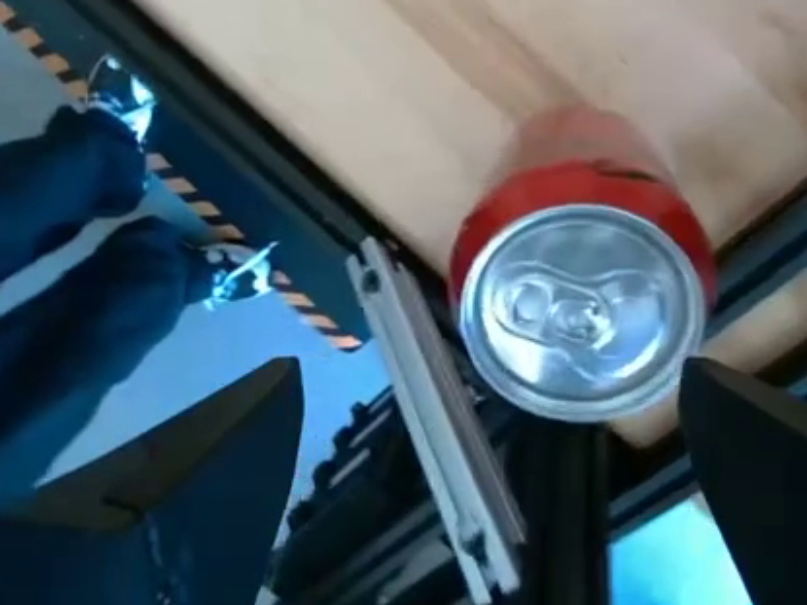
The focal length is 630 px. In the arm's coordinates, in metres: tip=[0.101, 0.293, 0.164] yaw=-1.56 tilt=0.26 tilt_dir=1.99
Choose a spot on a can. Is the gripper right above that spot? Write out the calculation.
Can: pixel (582, 255)
Where the gripper would land: (529, 290)
Gap right in the picture ≈ 0.011 m
Gap up in the picture ≈ 0.009 m
Picture right, in the arm's axes = (cos(yaw), sin(yaw)) = (cos(-1.56), sin(-1.56)) = (0.011, -1.000)
Picture up, in the arm's axes = (-sin(yaw), cos(yaw)) = (1.000, 0.011)
Move = gap right × picture right + gap up × picture up = 0.011 × (0.011, -1.000) + 0.009 × (1.000, 0.011) = (0.009, -0.011) m
Target = tip + move = (0.101, 0.293) + (0.009, -0.011) = (0.110, 0.282) m
Length of the move = √(0.009² + (-0.011)²) = 0.014 m
Lined up (within 0.02 m)? 0.014 < 0.02, so yes
